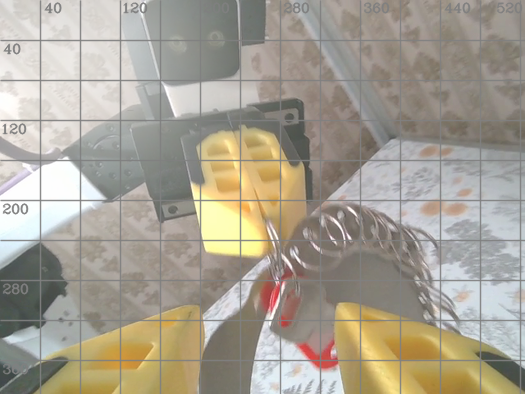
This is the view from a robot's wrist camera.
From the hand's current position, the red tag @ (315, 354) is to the right.
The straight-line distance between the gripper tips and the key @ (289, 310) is 2.8 cm.
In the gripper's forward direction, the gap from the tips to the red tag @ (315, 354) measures 1.8 cm.
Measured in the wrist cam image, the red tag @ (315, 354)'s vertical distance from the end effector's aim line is 3.8 cm down.
